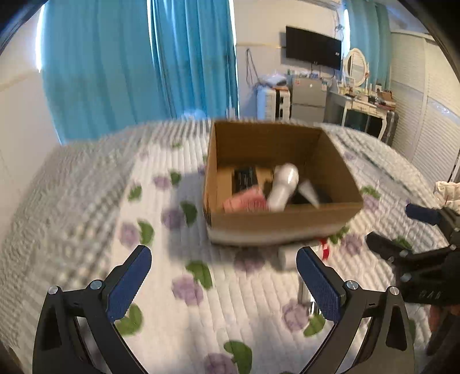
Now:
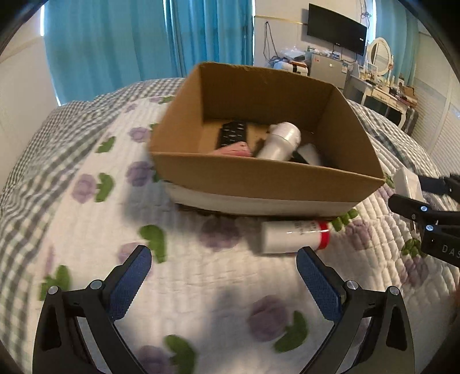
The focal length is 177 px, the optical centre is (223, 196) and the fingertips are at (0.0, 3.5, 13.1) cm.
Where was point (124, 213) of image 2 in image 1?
[169, 253]
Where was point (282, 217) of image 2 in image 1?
[293, 241]
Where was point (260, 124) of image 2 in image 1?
[263, 166]
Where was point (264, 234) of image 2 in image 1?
[282, 256]
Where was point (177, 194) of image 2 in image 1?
[215, 236]
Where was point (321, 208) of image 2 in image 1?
[321, 230]
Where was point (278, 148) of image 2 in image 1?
[283, 188]
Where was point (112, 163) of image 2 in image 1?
[146, 211]
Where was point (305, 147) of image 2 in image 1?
[303, 183]
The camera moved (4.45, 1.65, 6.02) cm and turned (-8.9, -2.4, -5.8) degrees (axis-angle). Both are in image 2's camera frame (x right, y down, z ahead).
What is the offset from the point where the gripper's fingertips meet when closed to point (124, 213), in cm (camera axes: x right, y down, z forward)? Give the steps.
Same point in image 1: (169, 253)
Lens distortion: too large to triangulate
Depth by eye ≈ 18.4 cm
Right of the camera ≈ -11.7 cm
Down from the camera ≈ 1.9 cm
From the fingertips = (right, down, depth) - fingertips = (-11.7, 1.9, 18.4) - (0.0, 3.5, 13.1) = (-11.7, -1.6, 5.3) cm
If I closed now, would that point be between the fingertips? no
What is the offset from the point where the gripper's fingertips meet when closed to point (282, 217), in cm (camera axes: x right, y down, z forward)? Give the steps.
Same point in image 1: (293, 241)
Lens distortion: too large to triangulate
Depth by eye ≈ 18.9 cm
Right of the camera ≈ 6.5 cm
Down from the camera ≈ 2.3 cm
From the fingertips = (right, down, depth) - fingertips = (6.5, 2.3, 18.9) - (0.0, 3.5, 13.1) = (6.5, -1.2, 5.8) cm
If I closed now, would that point be between the fingertips? no
